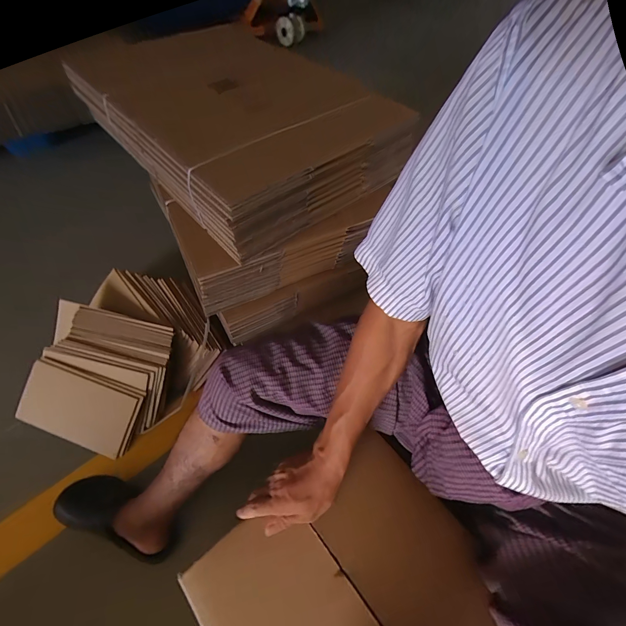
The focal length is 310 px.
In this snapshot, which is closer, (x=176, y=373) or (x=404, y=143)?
(x=404, y=143)

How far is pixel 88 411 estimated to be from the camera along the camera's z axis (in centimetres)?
71.8

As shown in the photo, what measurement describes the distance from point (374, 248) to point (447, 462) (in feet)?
0.86

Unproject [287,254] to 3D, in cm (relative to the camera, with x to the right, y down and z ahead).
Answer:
(-5.0, -11.5, 60.5)

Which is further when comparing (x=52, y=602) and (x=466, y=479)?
(x=52, y=602)

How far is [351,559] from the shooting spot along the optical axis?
1.500ft

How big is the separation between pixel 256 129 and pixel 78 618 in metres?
1.07

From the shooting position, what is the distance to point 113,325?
786mm

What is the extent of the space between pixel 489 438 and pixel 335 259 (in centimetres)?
47.3

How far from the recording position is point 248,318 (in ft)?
2.21

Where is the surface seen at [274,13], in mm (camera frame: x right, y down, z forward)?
(-197, -1520, 1572)

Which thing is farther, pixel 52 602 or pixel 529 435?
pixel 52 602

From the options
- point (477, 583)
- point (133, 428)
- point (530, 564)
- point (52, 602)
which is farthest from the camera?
point (133, 428)

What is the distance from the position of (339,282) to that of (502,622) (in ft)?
1.98

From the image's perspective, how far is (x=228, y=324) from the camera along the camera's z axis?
2.145 ft

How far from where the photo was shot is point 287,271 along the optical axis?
649 mm

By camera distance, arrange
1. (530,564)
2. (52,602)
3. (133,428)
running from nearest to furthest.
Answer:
(530,564)
(52,602)
(133,428)

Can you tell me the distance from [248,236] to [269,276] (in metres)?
0.13

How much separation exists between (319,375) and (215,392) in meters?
0.17

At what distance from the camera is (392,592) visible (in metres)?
0.43

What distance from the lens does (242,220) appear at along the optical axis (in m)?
0.49

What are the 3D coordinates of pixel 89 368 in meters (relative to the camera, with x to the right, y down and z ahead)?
(-0.533, 0.133, 0.737)

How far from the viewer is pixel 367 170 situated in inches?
24.66
